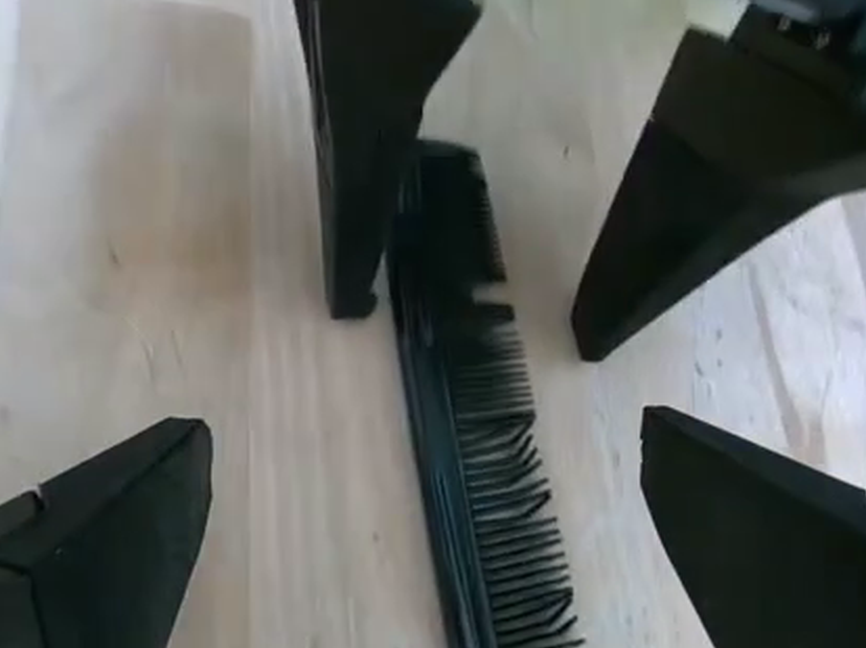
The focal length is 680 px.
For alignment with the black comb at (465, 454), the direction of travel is right.
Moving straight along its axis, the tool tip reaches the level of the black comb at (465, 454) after 0.03 meters.
